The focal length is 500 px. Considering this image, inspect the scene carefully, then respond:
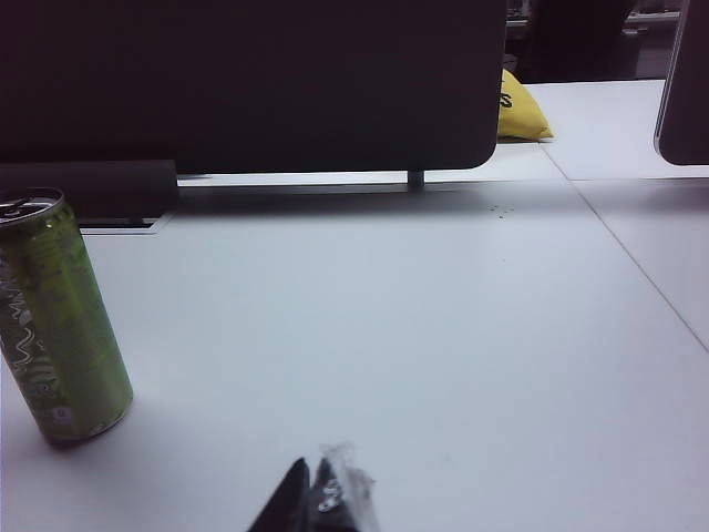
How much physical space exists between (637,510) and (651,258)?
0.970 feet

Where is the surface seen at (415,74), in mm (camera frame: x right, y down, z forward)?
(65, -223, 594)

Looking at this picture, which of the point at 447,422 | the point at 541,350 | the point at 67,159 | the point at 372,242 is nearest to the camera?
the point at 447,422

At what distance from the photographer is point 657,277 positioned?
450mm

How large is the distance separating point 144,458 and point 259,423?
67 mm

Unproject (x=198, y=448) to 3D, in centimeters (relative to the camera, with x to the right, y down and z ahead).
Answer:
(-9.6, 10.9, 30.0)

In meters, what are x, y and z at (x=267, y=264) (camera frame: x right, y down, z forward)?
(-0.094, 0.000, 0.504)

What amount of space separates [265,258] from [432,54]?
30.4 centimetres

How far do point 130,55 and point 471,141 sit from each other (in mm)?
428

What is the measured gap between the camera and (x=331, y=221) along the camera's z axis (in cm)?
59.1

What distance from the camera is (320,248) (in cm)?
53.0

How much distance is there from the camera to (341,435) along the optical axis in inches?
12.00

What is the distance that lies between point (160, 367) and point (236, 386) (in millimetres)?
65

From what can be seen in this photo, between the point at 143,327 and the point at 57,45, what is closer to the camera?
the point at 143,327

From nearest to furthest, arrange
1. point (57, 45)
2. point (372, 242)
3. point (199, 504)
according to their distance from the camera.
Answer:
1. point (199, 504)
2. point (372, 242)
3. point (57, 45)

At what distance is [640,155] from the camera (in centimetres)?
76.4

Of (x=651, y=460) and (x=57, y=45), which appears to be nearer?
(x=651, y=460)

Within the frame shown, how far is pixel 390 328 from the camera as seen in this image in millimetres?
398

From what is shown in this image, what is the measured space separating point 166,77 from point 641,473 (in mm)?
623

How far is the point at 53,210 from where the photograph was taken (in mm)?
262

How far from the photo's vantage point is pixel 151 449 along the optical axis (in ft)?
0.987

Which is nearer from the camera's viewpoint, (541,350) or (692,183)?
(541,350)

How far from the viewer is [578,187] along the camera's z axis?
0.655 meters
